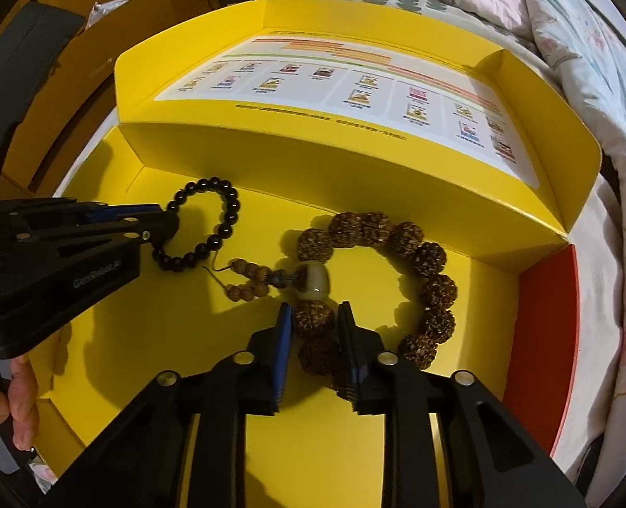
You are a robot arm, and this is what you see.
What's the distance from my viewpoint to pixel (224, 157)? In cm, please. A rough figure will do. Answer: 14
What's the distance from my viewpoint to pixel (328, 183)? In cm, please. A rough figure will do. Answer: 13
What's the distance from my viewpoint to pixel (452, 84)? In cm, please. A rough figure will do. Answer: 16
